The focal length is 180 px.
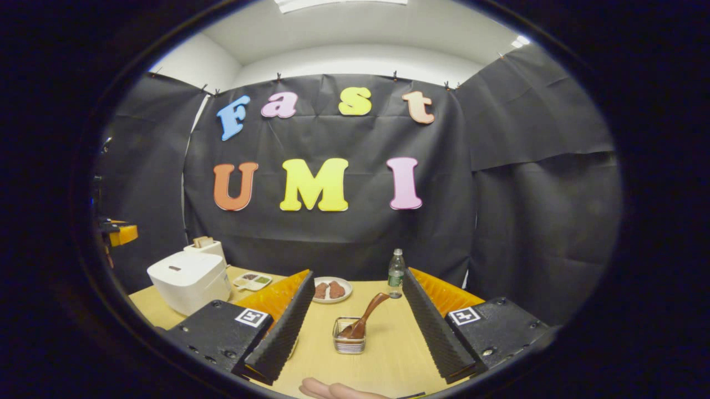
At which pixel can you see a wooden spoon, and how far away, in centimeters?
(366,318), 35.5 centimeters

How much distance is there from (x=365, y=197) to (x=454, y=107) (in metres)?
0.96

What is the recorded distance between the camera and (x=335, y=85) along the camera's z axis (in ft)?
3.05

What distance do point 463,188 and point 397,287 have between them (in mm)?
734

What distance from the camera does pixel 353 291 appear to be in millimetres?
662

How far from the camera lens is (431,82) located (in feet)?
3.24

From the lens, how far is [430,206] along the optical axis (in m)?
0.92

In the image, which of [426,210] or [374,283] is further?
[426,210]

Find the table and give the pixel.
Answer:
(383, 354)

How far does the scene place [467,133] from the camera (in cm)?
91.0

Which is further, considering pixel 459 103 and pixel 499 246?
pixel 459 103

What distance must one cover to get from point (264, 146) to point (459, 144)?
1.17m

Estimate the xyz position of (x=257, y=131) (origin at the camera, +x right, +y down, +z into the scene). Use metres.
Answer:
(-0.591, -0.489, 0.870)

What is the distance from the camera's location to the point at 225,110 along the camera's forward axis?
78.9 cm

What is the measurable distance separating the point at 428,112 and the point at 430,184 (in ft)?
1.81

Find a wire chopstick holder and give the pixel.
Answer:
(349, 336)

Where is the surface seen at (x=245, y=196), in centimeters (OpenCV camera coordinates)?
(-60.6, -3.8, 84.2)

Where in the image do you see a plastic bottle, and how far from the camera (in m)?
[395,274], 0.610 m

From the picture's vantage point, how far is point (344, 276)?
886 mm

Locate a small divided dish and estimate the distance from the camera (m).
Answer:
[252, 280], 0.635 m

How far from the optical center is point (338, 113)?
3.053ft

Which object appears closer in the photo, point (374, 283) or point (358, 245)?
point (374, 283)
